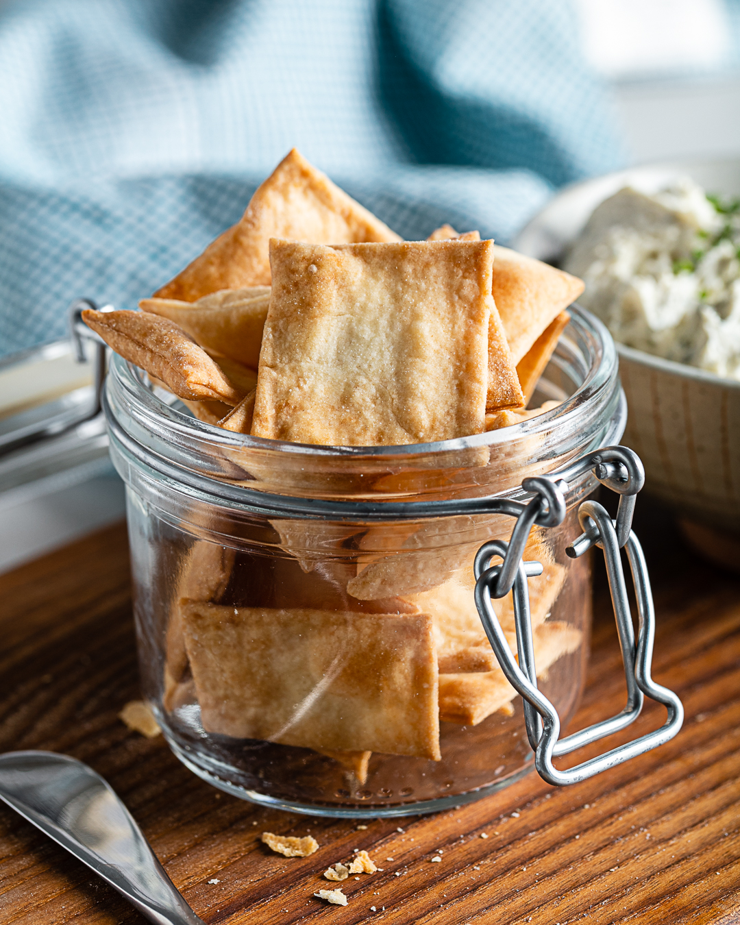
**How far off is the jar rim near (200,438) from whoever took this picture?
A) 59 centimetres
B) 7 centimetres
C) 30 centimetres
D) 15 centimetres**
C) 30 centimetres

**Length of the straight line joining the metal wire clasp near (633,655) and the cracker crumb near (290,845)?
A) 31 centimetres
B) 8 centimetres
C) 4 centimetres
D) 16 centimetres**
B) 8 centimetres

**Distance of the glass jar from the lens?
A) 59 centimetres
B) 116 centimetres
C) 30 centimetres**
C) 30 centimetres

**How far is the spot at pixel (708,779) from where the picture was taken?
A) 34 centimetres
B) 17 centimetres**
A) 34 centimetres

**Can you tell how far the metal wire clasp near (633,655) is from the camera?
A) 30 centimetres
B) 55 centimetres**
A) 30 centimetres

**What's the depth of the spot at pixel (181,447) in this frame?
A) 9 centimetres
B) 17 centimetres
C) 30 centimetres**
C) 30 centimetres

